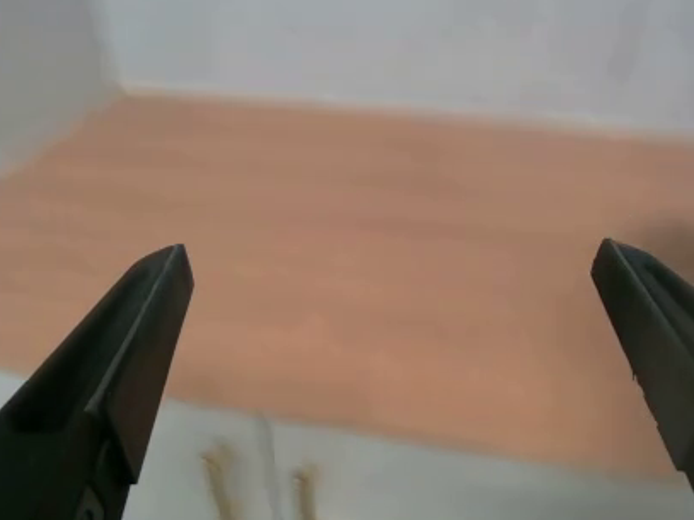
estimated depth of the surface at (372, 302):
469mm
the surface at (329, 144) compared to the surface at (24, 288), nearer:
The surface at (24, 288)
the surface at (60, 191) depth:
593mm
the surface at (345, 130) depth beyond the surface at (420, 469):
313mm
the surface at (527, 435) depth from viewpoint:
369mm
